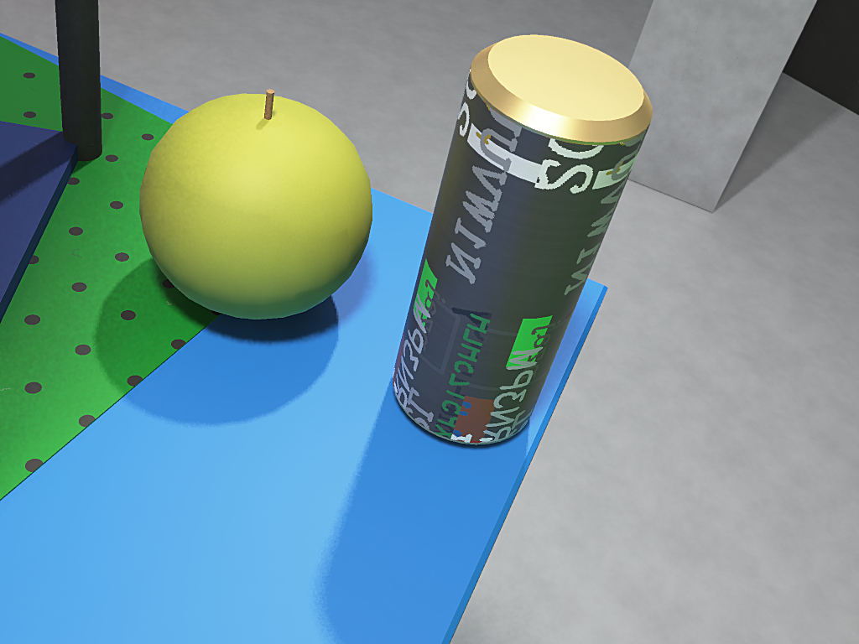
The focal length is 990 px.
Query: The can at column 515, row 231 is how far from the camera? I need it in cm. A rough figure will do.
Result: ~28 centimetres
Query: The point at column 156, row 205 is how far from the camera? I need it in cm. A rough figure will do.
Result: ~33 centimetres
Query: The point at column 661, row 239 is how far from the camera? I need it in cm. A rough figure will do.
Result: ~204 centimetres
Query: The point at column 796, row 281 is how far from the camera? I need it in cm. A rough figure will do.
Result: ~203 centimetres
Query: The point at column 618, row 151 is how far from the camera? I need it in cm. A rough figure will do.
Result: ~27 centimetres
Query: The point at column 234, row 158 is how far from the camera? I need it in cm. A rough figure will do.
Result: ~32 centimetres
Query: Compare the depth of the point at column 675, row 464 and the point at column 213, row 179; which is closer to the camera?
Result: the point at column 213, row 179
